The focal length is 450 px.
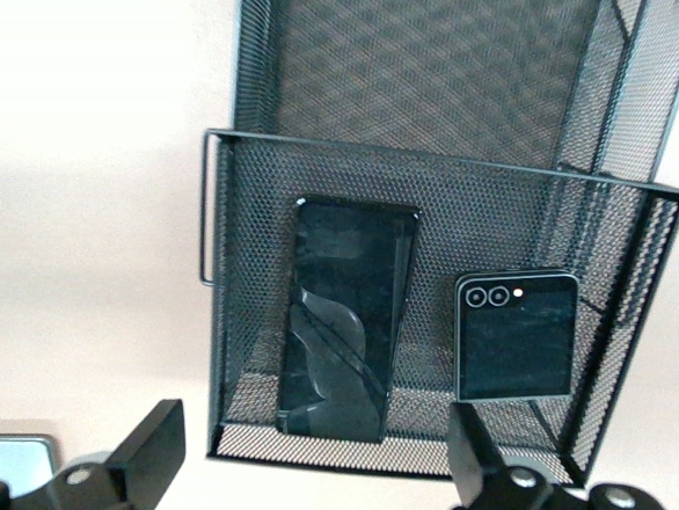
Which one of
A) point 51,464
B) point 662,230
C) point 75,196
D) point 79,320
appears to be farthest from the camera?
point 51,464

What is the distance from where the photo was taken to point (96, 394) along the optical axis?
44.1 cm

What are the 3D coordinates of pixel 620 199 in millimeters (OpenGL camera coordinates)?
(170, 33, -264)

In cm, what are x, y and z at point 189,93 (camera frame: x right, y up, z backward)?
(-11.9, 12.9, -35.7)

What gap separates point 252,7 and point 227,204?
0.361 ft

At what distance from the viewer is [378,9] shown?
33.6 cm

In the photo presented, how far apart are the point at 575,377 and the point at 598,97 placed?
0.700ft

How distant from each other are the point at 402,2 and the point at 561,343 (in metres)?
0.269

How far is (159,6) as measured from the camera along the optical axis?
338 millimetres

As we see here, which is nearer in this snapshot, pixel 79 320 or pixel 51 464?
pixel 79 320

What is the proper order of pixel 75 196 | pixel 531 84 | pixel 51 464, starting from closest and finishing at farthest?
pixel 531 84
pixel 75 196
pixel 51 464

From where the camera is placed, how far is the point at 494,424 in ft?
1.095

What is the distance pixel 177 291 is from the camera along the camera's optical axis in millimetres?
408

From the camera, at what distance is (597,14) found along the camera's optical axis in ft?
1.098

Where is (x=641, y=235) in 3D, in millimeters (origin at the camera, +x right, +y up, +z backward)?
(176, 11, -254)

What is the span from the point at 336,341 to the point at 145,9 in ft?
0.938

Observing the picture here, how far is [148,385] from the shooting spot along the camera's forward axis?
17.23 inches

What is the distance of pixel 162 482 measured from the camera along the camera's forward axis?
0.134 metres

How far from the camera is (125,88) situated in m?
0.356

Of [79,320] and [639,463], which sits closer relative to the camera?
[79,320]

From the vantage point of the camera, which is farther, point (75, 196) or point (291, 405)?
point (75, 196)

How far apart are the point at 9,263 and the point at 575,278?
0.453 metres

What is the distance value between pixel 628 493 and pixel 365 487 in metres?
0.432
